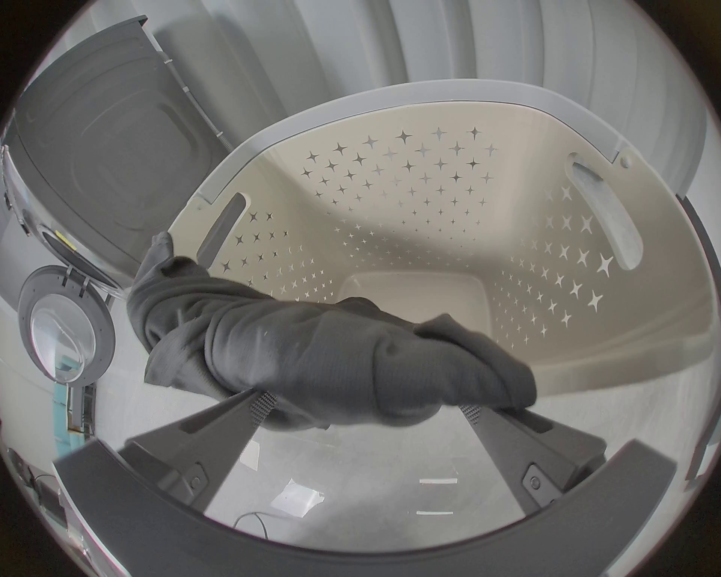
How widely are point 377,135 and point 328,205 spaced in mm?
138

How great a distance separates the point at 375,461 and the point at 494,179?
0.487 m

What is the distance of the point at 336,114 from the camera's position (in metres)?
0.183

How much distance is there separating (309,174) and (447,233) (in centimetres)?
23.7

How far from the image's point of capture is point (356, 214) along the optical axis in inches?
12.28

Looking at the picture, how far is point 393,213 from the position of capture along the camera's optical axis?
0.295m

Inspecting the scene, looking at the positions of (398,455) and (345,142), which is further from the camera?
(398,455)

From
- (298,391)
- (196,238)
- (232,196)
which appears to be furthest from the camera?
(232,196)

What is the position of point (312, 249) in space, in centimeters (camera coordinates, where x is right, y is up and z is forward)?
(-8.8, 6.9, 35.1)

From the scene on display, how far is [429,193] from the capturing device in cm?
24.8

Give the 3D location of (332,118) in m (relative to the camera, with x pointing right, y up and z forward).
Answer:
(-0.034, 0.202, 0.187)

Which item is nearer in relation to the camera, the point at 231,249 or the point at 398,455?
the point at 231,249

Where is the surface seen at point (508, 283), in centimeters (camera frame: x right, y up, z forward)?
(23.2, 0.7, 26.3)

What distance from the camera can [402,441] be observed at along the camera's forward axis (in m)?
0.288

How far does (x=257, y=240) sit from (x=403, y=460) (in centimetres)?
43.2

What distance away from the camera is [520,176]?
0.172 meters

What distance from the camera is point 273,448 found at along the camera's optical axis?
1.101ft

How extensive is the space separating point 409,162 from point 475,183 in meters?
0.092

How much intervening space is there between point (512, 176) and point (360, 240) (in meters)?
0.272

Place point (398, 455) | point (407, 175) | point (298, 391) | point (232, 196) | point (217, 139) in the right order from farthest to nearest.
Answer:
point (217, 139)
point (398, 455)
point (407, 175)
point (232, 196)
point (298, 391)

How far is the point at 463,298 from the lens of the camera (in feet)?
1.233

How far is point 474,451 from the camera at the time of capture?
243 mm

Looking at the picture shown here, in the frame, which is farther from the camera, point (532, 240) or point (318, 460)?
point (318, 460)
